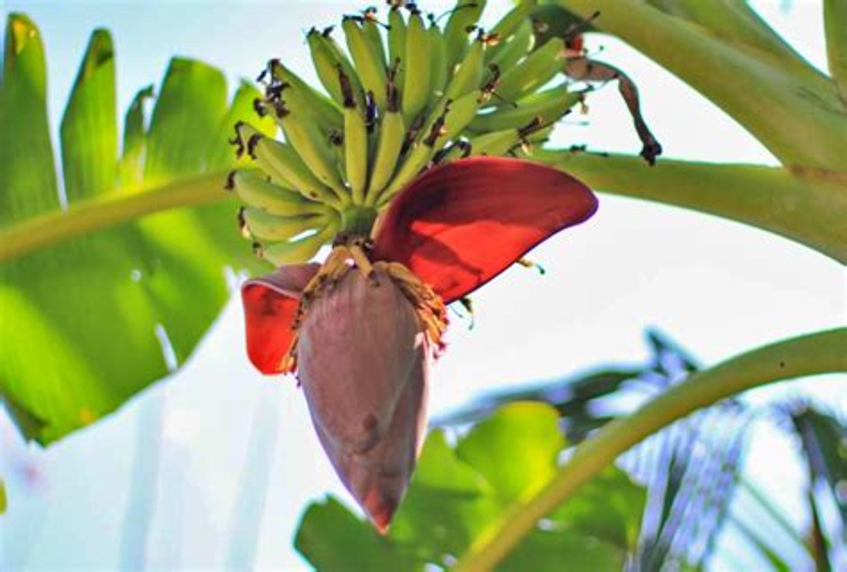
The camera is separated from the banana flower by 1.4 m.
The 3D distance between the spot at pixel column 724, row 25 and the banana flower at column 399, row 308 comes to 0.4 m.
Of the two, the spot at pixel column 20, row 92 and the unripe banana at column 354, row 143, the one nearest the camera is the unripe banana at column 354, row 143.
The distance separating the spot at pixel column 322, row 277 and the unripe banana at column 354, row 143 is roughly 0.1 m.
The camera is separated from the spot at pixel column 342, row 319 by 1.4 m.
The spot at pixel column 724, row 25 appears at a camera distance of 1.7 m.
